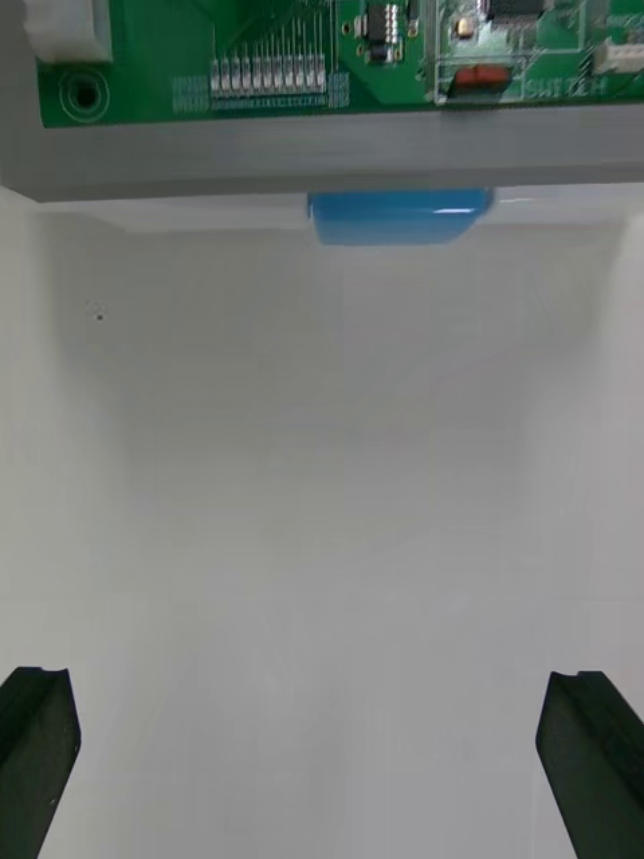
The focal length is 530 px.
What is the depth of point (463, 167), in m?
0.101
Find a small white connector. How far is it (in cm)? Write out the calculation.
Position in the image: (52, 31)
Edges: (27, 31), (110, 31)
Size in pixels = 110 − 27 = 83 px
True size ≈ 1.5 cm
Depth = focal length × true size / size in pixels = 530 × 1.5 / 83 = 9.6 cm
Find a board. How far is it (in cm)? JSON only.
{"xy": [160, 61], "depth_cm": 10.0}
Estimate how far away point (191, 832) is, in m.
0.303
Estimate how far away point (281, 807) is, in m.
0.297
